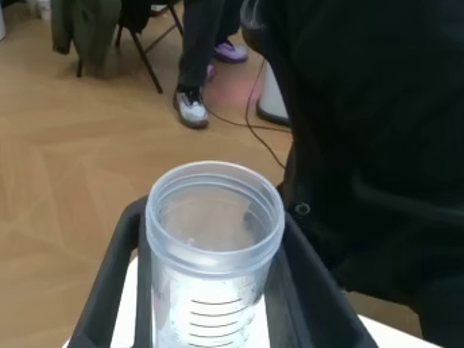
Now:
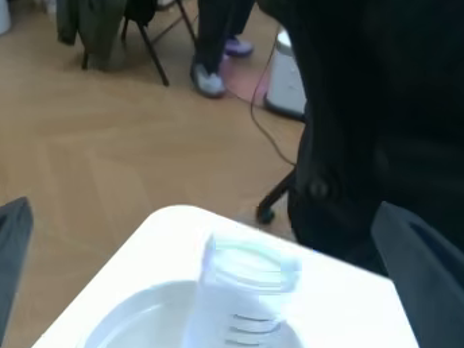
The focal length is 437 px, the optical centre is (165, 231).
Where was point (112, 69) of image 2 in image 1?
[107, 76]
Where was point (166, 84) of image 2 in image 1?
[160, 91]
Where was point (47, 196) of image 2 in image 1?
[44, 205]
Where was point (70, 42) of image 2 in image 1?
[65, 51]
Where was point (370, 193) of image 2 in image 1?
[349, 212]
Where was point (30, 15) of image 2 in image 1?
[24, 22]
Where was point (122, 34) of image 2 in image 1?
[116, 41]
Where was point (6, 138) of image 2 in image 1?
[2, 147]
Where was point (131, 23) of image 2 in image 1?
[125, 31]
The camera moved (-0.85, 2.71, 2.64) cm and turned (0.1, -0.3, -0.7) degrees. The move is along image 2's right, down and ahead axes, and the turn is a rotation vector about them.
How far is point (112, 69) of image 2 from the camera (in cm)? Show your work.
In image 1: (107, 76)
Lens distortion: small
Corrected for the turn = (107, 76) rotated by (-0.1, 0.3, 0.7) degrees = (111, 76)
Disparity in y = 76 - 69 = 7 px, too small to triangulate
Depth by eye ≈ 207.4 cm
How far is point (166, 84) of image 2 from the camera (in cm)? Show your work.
In image 1: (160, 91)
Lens distortion: small
Corrected for the turn = (160, 91) rotated by (-0.1, 0.3, 0.7) degrees = (164, 92)
Disparity in y = 92 - 84 = 8 px, too small to triangulate
Depth by eye ≈ 196.0 cm
